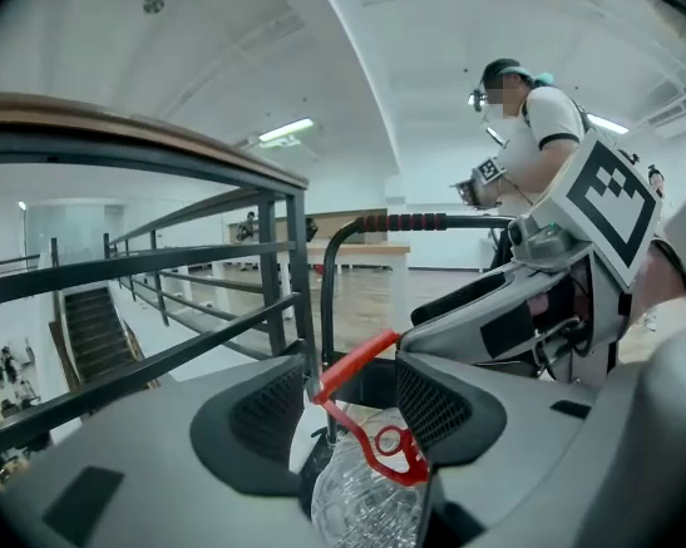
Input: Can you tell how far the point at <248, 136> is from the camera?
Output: around 357 centimetres
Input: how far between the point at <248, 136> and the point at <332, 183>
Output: around 236 centimetres
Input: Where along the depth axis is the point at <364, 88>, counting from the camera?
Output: around 122 centimetres
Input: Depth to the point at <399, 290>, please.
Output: around 74 centimetres
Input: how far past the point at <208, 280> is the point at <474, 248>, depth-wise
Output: around 255 centimetres
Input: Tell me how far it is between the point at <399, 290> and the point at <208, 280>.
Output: around 95 centimetres
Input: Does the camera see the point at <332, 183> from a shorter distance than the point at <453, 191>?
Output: no
